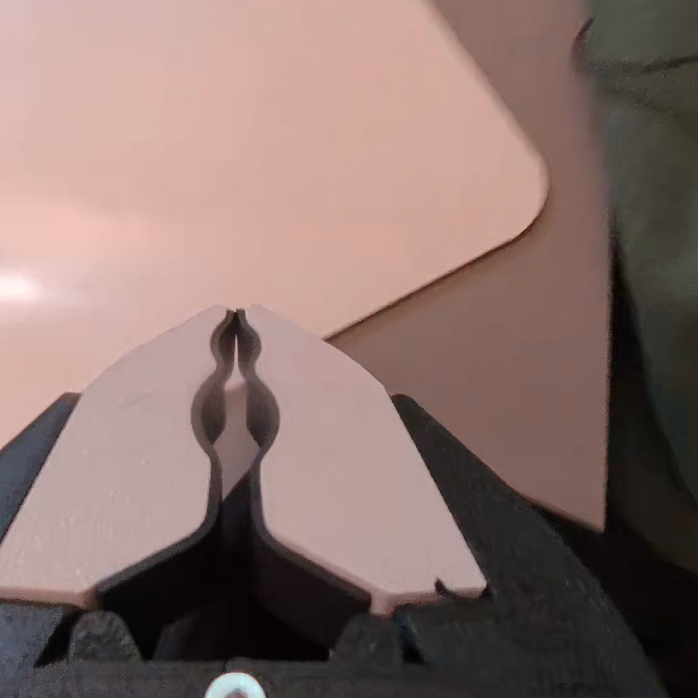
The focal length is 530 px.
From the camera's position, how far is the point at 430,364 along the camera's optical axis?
0.177 meters

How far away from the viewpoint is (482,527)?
0.255ft

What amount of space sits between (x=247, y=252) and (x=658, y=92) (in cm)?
12.8

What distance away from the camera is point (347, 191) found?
18.1cm

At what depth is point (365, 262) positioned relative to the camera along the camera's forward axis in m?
0.179

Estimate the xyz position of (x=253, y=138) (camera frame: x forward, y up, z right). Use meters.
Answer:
(0.179, 0.073, -0.035)

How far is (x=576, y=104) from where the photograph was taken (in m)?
0.199

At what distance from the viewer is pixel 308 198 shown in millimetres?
179

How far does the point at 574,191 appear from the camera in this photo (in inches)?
7.63

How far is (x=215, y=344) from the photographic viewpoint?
0.360 feet

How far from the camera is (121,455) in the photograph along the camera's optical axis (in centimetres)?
7.7

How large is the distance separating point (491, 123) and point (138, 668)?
192 millimetres

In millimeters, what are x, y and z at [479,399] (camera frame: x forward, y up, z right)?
(178, -16, 38)

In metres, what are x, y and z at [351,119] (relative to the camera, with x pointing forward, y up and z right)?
(0.186, 0.080, -0.002)
